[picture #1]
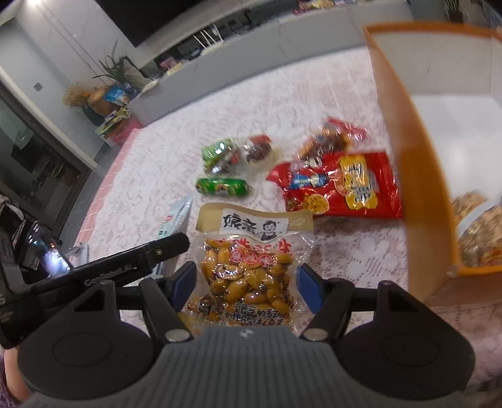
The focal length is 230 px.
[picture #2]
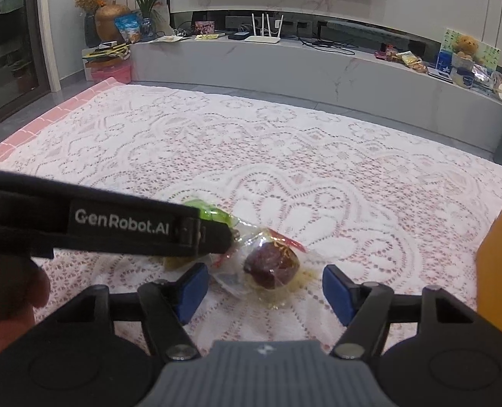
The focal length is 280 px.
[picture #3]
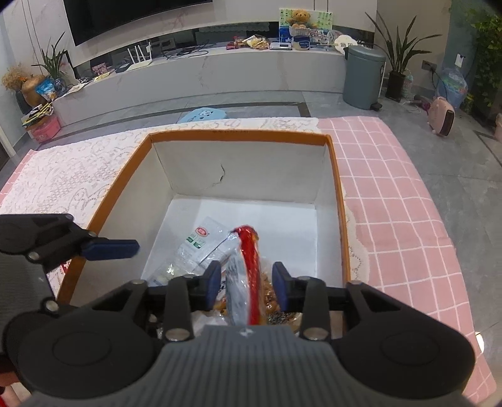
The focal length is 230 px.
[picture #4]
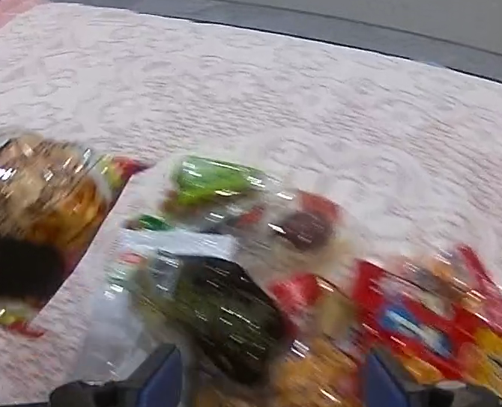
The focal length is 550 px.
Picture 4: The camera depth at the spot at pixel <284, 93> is 49cm.
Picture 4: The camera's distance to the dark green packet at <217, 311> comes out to 25cm.
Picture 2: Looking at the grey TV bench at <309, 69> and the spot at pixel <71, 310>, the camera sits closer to the spot at pixel <71, 310>.
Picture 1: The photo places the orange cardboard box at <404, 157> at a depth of 17cm.
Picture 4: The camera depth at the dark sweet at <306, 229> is 31cm.
